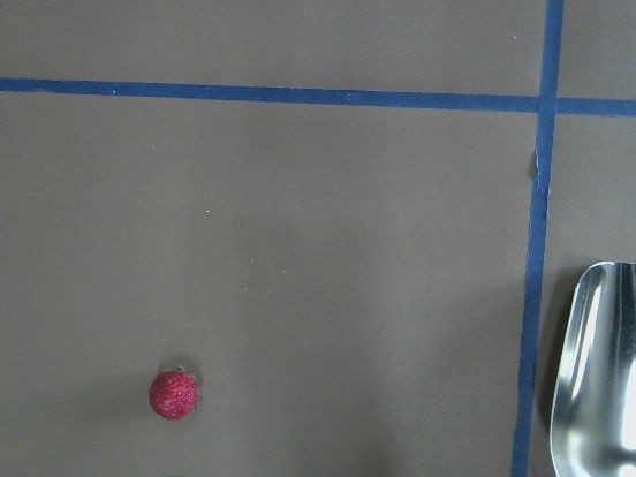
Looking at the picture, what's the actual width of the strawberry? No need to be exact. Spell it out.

Thirty-one millimetres

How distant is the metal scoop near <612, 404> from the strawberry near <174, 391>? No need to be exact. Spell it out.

Two hundred sixty-eight millimetres

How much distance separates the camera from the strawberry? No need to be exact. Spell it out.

Three hundred forty-seven millimetres

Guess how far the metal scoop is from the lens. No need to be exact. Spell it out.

Three hundred eleven millimetres

